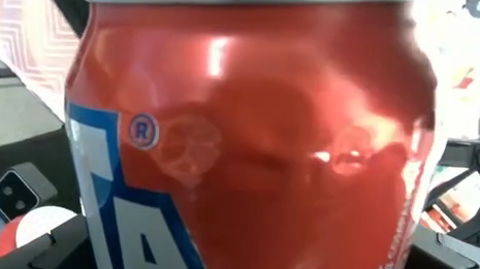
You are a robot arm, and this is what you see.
Query: What's the vertical misalignment between the gripper heading and the red canned beverage at 251,85, seen in the wrist cam, in centimeters?
Result: 4.7 centimetres up
Query: Can you tell how far the red canned beverage at 251,85 is from the camera, in centimeters?
Result: 5.2 centimetres
